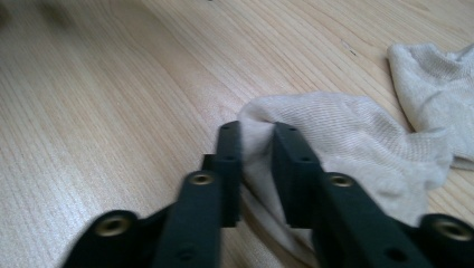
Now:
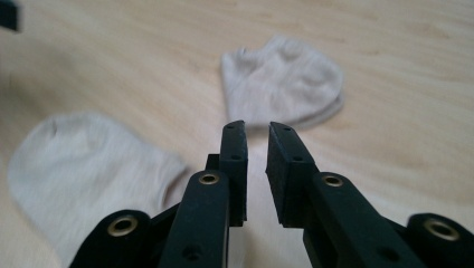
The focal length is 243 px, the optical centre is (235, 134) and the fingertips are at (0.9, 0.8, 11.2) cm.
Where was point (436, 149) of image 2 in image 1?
out of view
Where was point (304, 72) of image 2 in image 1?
out of view
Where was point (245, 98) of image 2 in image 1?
[452, 115]
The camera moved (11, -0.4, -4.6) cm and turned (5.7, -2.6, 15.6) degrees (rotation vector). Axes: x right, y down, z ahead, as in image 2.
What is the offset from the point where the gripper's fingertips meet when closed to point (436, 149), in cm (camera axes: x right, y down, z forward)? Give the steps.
Same point in image 1: out of view, so can't triangulate
Depth by eye ≈ 16.0 cm
Right of the camera = (x − centre x) × depth / focal length = (436 − 235) × 16.0 / 243 = 13.2 cm
Down from the camera = (y − centre y) × depth / focal length = (149 − 134) × 16.0 / 243 = 1.0 cm
Offset = (right, down, depth) − fingertips = (13.2, 1.0, 16.0) − (0.9, 0.8, 11.2) = (12.3, 0.2, 4.8) cm
Between the fingers? no
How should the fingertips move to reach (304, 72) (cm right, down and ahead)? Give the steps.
Same point in image 1: out of view, so can't triangulate
Depth by eye ≈ 17.7 cm
Right of the camera = (x − centre x) × depth / focal length = (304 − 235) × 17.7 / 243 = 5.0 cm
Down from the camera = (y − centre y) × depth / focal length = (72 − 134) × 17.7 / 243 = -4.5 cm
Offset = (right, down, depth) − fingertips = (5.0, -4.5, 17.7) − (0.9, 0.8, 11.2) = (4.1, -5.3, 6.5) cm
Between the fingers? no
